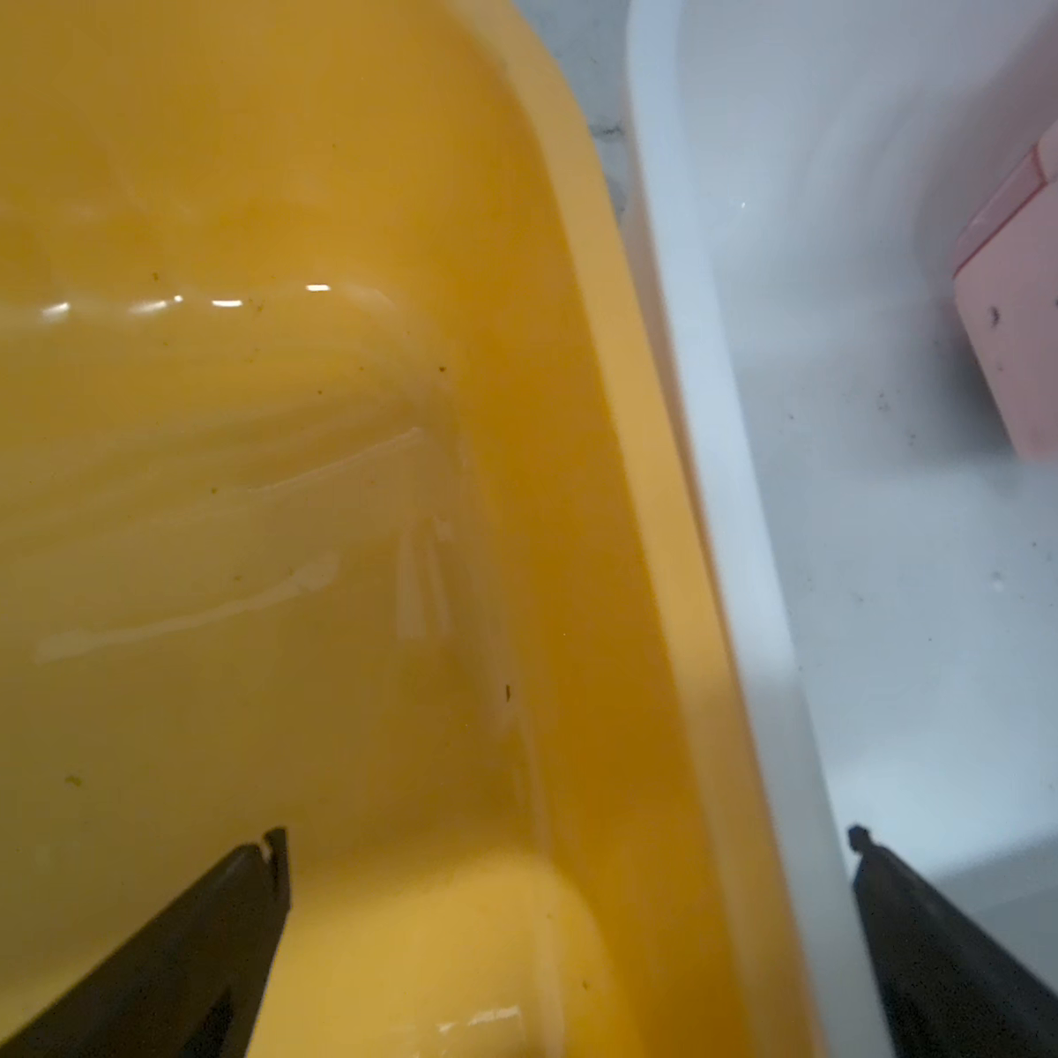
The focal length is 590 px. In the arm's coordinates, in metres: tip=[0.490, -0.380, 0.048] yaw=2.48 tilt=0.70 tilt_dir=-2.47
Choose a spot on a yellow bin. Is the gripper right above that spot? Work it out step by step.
Yellow bin: at (49, 458)
Going straight down, the gripper lands at: (519, 822)
Gap right in the picture ≈ -0.098 m
Gap up in the picture ≈ 0.071 m
Picture right, in the arm's axes = (cos(yaw), sin(yaw)) = (cos(2.48), sin(2.48)) = (-0.789, 0.614)
Picture up, in the arm's axes = (-sin(yaw), cos(yaw)) = (-0.614, -0.789)
Move = gap right × picture right + gap up × picture up = -0.098 × (-0.789, 0.614) + 0.071 × (-0.614, -0.789) = (0.034, -0.116) m
New position = tip + move = (0.490, -0.380) + (0.034, -0.116) = (0.524, -0.496) m
Length of the move = √(0.034² + (-0.116)²) = 0.121 m
Lined up (within 0.02 m)? 0.121 ≥ 0.02, so no
